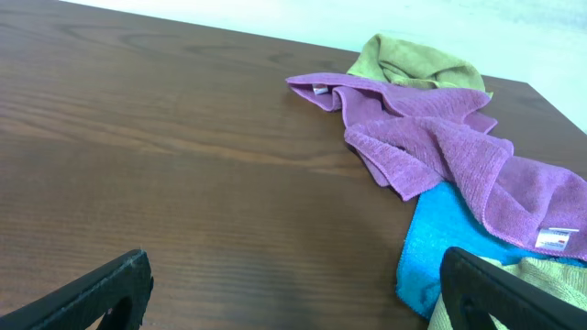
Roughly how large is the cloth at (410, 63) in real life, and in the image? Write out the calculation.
Physical span ≈ 19.8 cm
Edges: (361, 53), (482, 79)
Apparent span = √((482 − 361)² + (79 − 53)²) = 124 px
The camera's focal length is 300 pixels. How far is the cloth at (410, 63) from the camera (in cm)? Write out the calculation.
Distance from the camera = focal length × physical span / apparent span = 300 × 19.8 / 124 = 47.9 cm
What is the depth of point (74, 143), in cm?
29.9
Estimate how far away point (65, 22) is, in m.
0.47
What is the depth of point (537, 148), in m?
0.45
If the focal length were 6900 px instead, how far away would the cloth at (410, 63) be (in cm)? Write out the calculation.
Distance from the camera = focal length × physical span / apparent span = 6900 × 19.8 / 124 = 1101.8 cm
